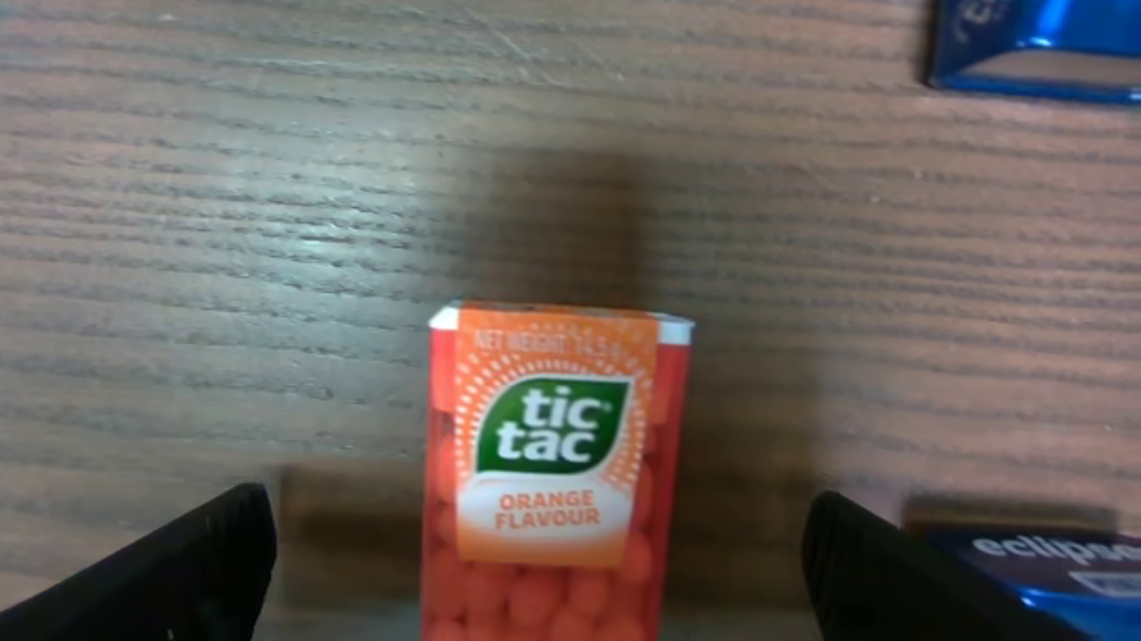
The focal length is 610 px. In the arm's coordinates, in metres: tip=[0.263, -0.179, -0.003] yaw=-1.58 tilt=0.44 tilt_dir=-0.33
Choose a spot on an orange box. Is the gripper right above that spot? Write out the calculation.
Orange box: at (549, 472)
Spot straight below the gripper: (528, 529)
Gap right in the image ≈ 0.001 m
Gap up in the image ≈ 0.016 m
Image right, in the arm's axes = (cos(yaw), sin(yaw)) = (cos(-1.58), sin(-1.58)) = (-0.009, -1.000)
Image up, in the arm's axes = (-sin(yaw), cos(yaw)) = (1.000, -0.009)
Move = gap right * image right + gap up * image up = 0.001 * (-0.009, -1.000) + 0.016 * (1.000, -0.009) = (0.016, -0.001) m
New position = tip + move = (0.263, -0.179) + (0.016, -0.001) = (0.279, -0.180) m
Length of the move = sqrt(0.016^2 + (-0.001)^2) = 0.016 m
Lined up (within 0.02 m)? 0.016 < 0.02, so yes
